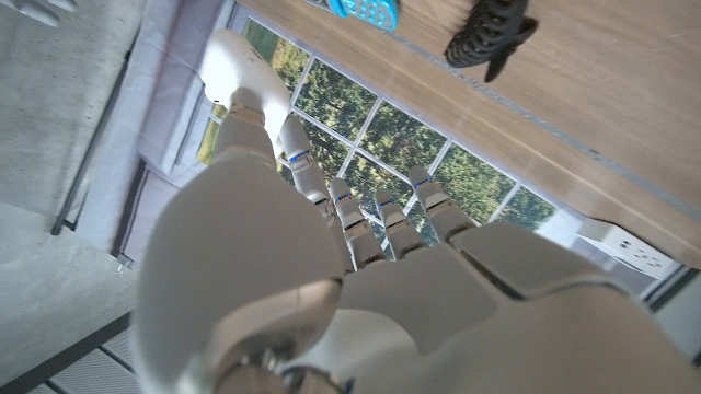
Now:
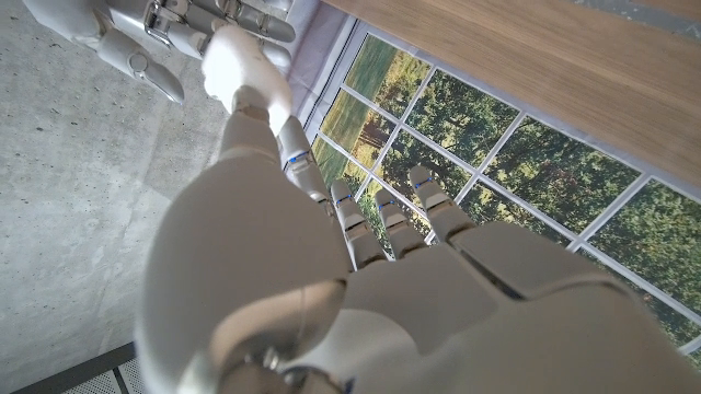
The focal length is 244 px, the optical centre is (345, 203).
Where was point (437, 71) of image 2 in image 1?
[316, 60]
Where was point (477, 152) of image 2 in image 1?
[352, 129]
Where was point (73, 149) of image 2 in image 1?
out of view
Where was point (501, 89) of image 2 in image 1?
[363, 79]
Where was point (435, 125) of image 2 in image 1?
[319, 107]
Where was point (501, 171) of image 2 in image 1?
[370, 143]
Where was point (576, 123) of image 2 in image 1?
[410, 105]
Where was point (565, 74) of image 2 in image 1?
[393, 73]
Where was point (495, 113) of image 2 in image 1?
[362, 97]
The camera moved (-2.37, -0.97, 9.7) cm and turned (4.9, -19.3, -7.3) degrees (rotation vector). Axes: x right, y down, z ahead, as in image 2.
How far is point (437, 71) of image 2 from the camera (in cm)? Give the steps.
Match in image 1: (316, 60)
Lens distortion: small, but non-square pixels can throw off triangulation
Estimated depth ≈ 52.7 cm
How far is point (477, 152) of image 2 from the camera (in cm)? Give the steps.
Match in image 1: (352, 129)
Lens distortion: small
Corrected for the turn = (352, 129) rotated by (-4.9, 19.3, 7.3) degrees = (446, 154)
Parallax in x = 446 - 477 = -31 px
Pixels from centre = 446 - 345 = 101 px
Depth = (focal length × move right - pixels from centre × move ahead) / parallax = (244 × (-2.37) - 101 × 9.7) / (-31) = (-578.28 - 979.7) / (-31) = -1557.98 / (-31) = 50.3 cm
